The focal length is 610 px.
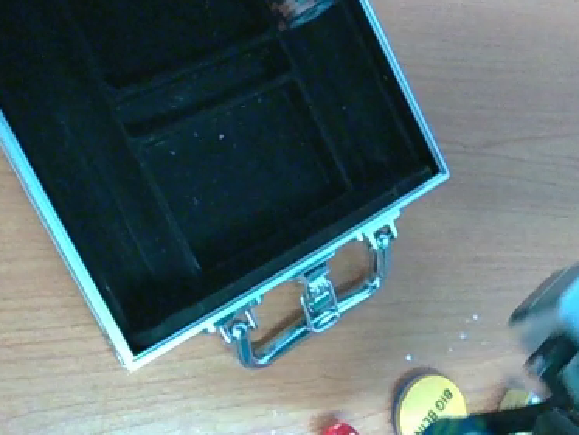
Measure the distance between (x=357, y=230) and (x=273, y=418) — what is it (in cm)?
10.9

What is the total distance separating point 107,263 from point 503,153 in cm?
27.2

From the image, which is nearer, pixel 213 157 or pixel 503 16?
pixel 213 157

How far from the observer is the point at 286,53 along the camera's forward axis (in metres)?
0.328

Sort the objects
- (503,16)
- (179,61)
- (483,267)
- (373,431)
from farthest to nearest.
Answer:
(503,16), (483,267), (373,431), (179,61)

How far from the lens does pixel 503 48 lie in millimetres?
425

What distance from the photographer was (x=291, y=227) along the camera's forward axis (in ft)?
1.051

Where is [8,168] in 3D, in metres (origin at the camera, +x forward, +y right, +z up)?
(0.277, -0.132, 0.023)

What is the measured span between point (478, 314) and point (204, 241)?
0.618 feet

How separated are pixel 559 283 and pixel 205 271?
0.513ft

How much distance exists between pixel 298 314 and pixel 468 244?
0.127 m

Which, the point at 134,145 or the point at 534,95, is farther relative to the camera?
the point at 534,95

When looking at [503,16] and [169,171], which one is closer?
[169,171]

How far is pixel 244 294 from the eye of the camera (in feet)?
0.932

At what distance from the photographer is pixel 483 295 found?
39.2 centimetres

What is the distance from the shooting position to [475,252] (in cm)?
39.3

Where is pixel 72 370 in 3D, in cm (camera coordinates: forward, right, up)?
(27.9, -10.3, -7.2)

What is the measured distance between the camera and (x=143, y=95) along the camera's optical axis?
0.975ft

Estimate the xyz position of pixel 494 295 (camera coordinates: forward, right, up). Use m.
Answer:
(0.395, 0.130, -0.050)

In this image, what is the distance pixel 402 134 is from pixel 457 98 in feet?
0.251

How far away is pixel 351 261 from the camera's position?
1.155ft

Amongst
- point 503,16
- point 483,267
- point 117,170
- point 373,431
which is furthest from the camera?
point 503,16

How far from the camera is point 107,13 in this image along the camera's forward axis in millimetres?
296
